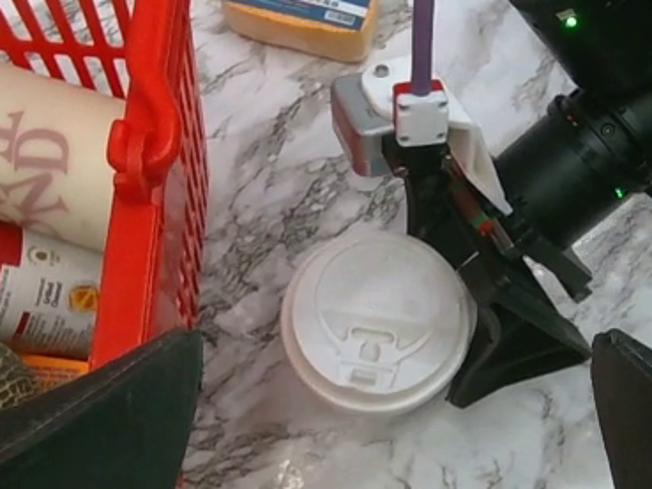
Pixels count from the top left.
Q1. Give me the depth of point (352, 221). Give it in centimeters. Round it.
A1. Roughly 47 centimeters

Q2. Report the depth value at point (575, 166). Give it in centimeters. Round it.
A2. Roughly 29 centimeters

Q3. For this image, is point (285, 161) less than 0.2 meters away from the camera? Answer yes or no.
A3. No

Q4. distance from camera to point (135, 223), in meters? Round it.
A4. Roughly 0.21 meters

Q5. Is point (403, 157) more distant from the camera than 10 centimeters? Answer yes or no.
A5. Yes

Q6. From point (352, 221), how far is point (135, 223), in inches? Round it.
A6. Roughly 10 inches

